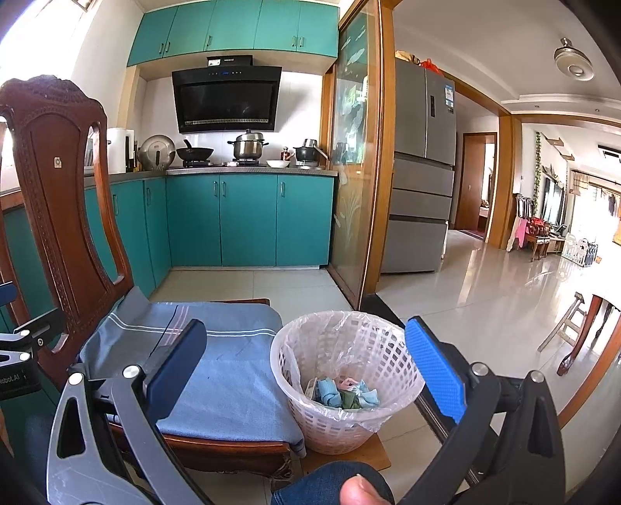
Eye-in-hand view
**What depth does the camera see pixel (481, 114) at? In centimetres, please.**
Approximately 294.7 centimetres.

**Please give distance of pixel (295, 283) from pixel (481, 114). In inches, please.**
Around 175.8 inches, point to point.

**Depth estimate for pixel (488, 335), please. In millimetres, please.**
Around 1109 millimetres.

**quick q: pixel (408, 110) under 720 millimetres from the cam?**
nope

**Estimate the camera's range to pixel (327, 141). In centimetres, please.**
Its depth is about 193.0 centimetres.

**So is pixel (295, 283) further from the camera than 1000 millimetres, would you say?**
yep

